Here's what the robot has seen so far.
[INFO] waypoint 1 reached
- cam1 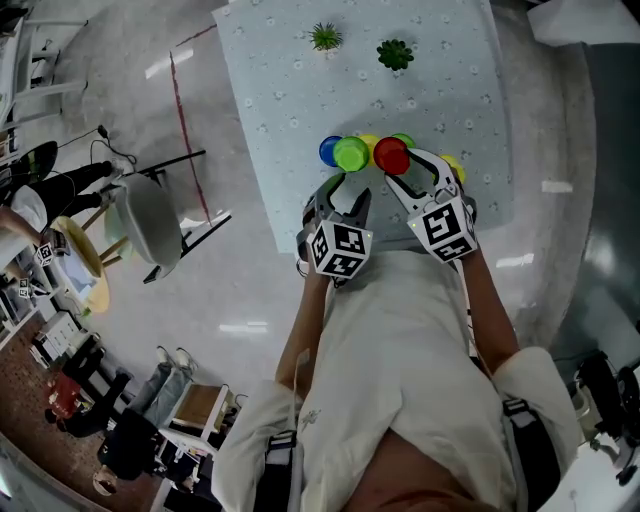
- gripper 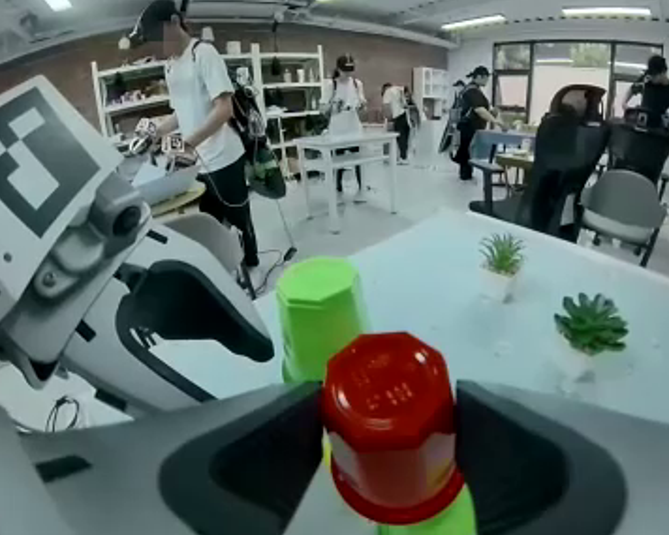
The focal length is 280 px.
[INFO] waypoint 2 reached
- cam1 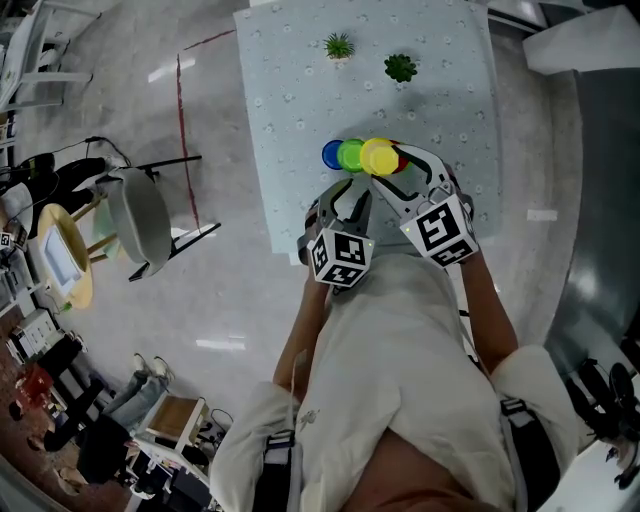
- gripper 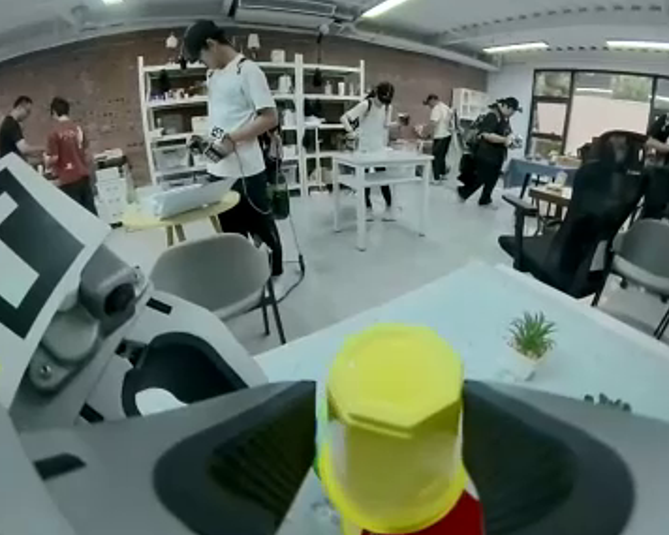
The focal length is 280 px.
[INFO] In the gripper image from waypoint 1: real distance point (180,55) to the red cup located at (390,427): 1667 millimeters
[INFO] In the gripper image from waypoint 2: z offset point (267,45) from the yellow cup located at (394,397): 3431 millimeters
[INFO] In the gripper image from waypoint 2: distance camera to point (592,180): 802 millimeters
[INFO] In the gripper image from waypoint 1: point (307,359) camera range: 164 millimeters
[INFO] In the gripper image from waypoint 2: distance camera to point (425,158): 2331 millimeters
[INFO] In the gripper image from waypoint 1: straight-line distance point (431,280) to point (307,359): 292 millimeters
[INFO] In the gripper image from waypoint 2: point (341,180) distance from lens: 2632 millimeters
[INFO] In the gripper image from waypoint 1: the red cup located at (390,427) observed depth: 82 millimeters
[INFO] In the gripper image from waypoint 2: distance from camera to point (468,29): 3450 millimeters
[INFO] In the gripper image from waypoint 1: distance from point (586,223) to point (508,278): 1481 millimeters
